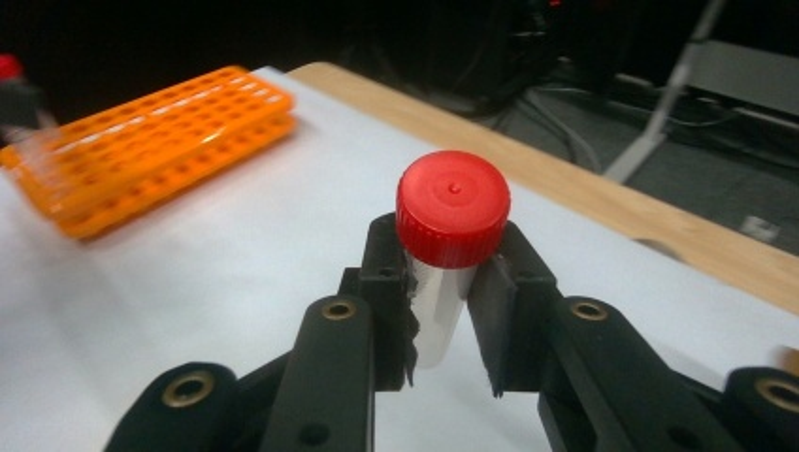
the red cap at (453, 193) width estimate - 2.0cm.
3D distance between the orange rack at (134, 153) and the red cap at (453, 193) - 37.5cm.
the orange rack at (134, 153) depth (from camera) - 35.9cm.
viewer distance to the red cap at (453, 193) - 7.9cm.
